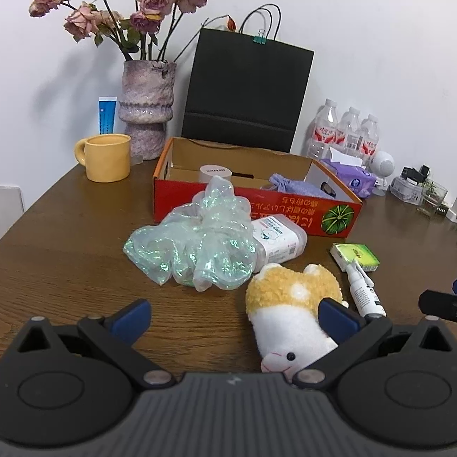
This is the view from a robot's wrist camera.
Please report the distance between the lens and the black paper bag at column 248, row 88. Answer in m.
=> 0.498 m
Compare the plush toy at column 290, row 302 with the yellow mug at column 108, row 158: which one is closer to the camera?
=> the plush toy
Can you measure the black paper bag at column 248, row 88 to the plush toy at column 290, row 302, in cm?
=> 46.8 cm
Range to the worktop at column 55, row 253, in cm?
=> 27.6 cm
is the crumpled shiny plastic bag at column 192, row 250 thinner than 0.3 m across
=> yes
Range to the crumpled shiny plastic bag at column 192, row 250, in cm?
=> 24.5 cm
